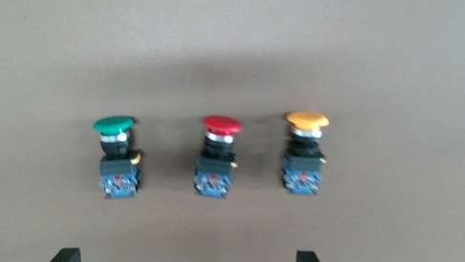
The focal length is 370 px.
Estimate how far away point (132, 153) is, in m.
0.378
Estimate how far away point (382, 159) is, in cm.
39.9
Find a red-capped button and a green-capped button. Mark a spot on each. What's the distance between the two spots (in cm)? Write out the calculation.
Red-capped button: at (219, 125), depth ≈ 35.9 cm
Green-capped button: at (115, 125), depth ≈ 35.5 cm
Difference in the image plane ≈ 10.0 cm
Depth difference = 35.9 - 35.5 = 0.4 cm
Straight-line distance = √(difference in the image plane² + depth difference²) = √(10.0² + 0.4²) = 10.0 cm
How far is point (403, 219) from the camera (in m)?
0.415
